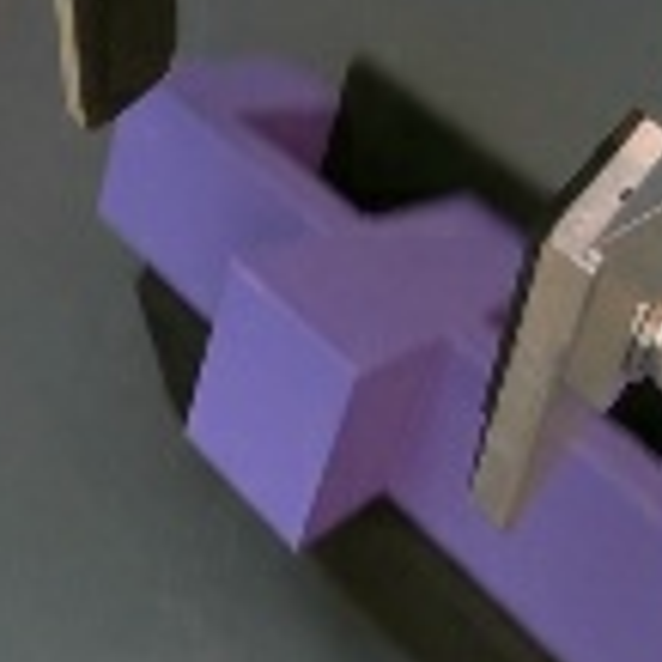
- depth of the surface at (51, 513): 26 centimeters.
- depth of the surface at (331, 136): 28 centimeters.
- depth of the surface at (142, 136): 23 centimeters.
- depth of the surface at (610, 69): 32 centimeters.
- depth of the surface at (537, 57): 32 centimeters.
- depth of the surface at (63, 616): 25 centimeters.
